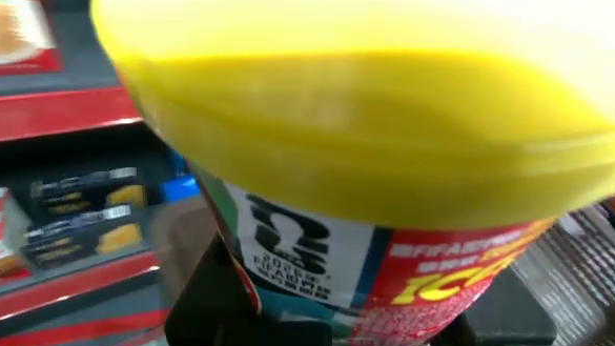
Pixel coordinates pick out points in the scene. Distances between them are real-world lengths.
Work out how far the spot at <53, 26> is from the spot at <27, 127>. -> 10.6 cm
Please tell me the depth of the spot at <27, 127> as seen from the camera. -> 35.6 cm
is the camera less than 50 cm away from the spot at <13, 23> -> yep
